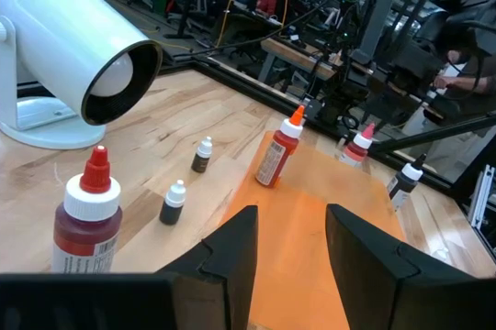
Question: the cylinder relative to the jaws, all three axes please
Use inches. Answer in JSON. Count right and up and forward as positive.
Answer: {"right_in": -7.2, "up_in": 2.4, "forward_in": 6.9}

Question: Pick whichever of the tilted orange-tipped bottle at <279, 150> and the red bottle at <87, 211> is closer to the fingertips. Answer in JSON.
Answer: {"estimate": "red bottle"}

